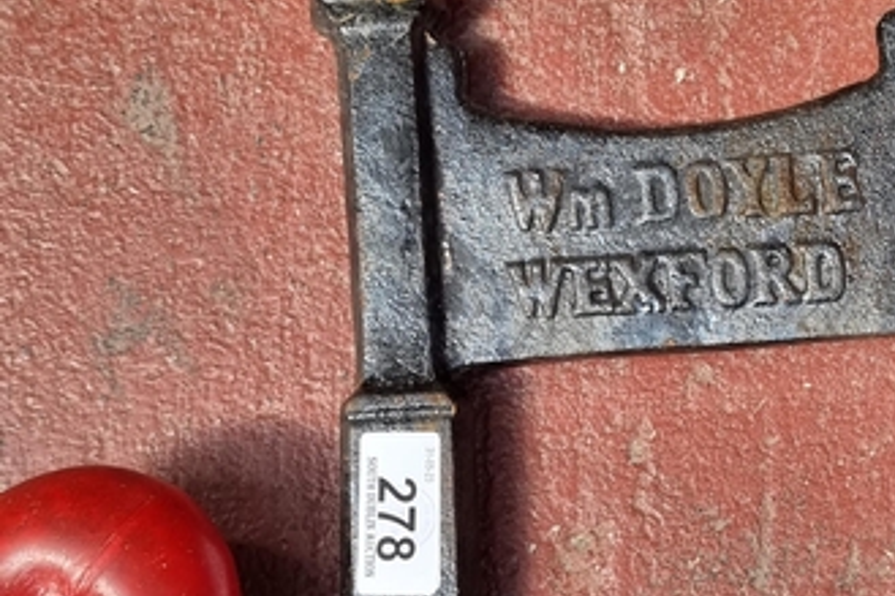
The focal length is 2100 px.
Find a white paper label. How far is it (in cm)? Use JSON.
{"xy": [398, 515], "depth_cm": 52.3}
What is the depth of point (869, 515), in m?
0.55
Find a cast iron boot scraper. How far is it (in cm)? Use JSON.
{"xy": [703, 278], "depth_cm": 54.1}
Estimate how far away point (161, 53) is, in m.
0.57
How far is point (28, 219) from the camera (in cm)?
56.7
